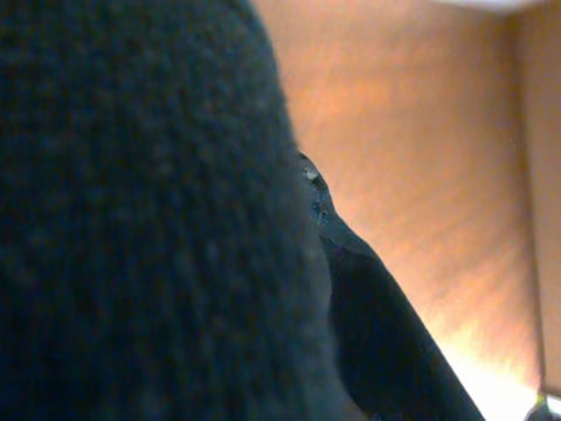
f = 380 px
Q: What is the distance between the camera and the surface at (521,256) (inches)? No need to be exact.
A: 29 inches.
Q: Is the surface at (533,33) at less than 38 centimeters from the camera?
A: No.
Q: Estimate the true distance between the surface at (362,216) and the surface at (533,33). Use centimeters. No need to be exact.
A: 62 centimeters.
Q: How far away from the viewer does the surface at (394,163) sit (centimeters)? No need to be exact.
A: 45 centimeters.
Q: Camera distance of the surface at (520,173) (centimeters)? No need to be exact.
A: 74 centimeters.
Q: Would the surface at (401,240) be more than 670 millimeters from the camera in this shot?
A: No.
